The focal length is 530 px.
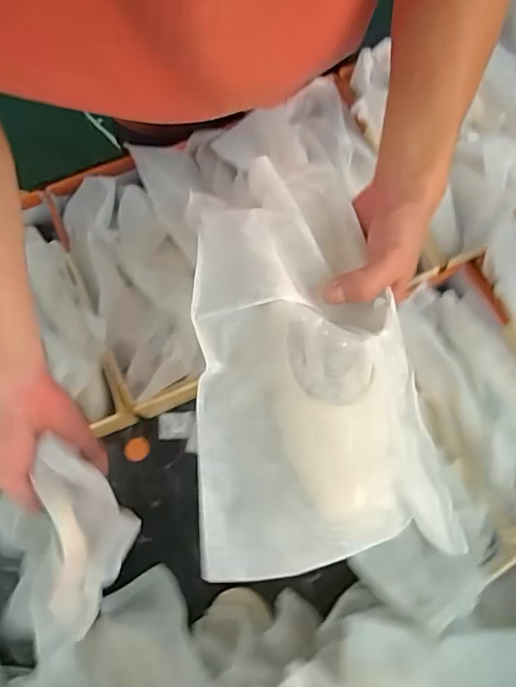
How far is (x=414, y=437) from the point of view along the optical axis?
1.220 feet

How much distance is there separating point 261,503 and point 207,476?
0.040 m

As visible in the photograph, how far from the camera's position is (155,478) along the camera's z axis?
62.6 cm

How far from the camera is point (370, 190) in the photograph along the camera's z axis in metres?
0.418

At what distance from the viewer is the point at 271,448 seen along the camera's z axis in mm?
357

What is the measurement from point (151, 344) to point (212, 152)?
23.5 centimetres

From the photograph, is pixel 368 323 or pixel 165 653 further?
pixel 165 653

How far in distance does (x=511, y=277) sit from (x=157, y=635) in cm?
51.3

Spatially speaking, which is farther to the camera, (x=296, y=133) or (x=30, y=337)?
(x=296, y=133)

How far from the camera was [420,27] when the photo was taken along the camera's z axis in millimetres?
393

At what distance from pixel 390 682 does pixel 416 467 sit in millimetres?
198

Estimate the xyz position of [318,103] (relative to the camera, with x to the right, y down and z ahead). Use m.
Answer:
(0.075, -0.299, 0.664)

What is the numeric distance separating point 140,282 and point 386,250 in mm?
297

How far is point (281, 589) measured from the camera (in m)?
0.576

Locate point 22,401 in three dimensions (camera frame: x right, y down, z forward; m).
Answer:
(-0.180, 0.044, 0.407)

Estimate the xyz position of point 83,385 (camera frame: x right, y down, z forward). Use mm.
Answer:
(-186, 45, 565)

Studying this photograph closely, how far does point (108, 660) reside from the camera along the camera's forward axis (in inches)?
19.62

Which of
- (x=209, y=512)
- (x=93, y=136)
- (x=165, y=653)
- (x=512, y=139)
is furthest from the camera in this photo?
(x=93, y=136)

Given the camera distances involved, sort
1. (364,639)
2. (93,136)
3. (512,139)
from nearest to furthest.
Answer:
(364,639) < (512,139) < (93,136)

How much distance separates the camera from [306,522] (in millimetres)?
343

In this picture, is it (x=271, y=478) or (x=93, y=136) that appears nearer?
(x=271, y=478)

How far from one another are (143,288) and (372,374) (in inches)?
11.56

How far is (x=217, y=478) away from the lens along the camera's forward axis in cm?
35.2
